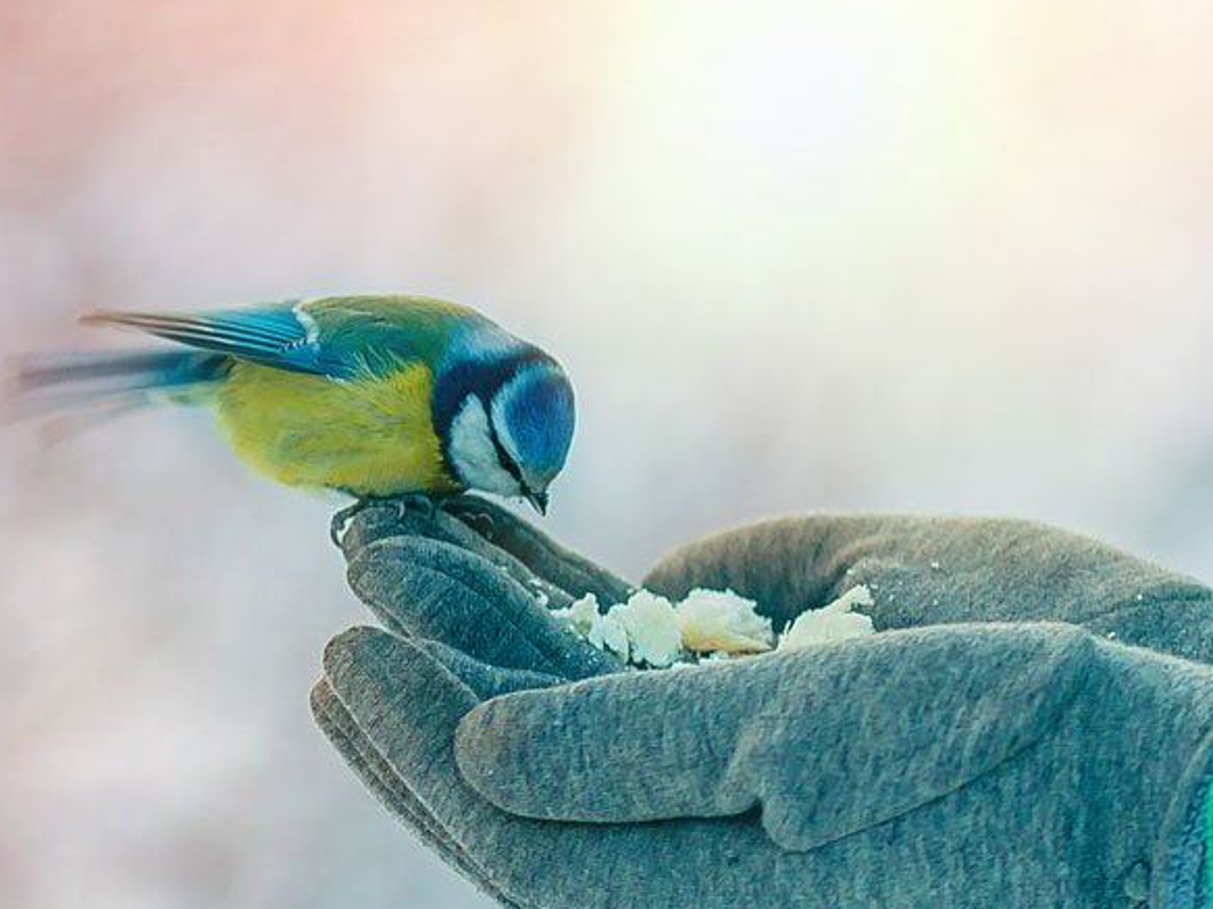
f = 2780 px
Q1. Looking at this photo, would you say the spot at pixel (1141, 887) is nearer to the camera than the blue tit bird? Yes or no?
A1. yes

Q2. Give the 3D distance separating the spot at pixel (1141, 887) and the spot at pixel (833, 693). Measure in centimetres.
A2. about 5.4 cm

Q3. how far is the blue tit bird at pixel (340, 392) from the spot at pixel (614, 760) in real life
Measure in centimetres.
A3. about 15.9 cm

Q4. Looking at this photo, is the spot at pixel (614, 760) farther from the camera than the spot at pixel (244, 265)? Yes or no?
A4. no

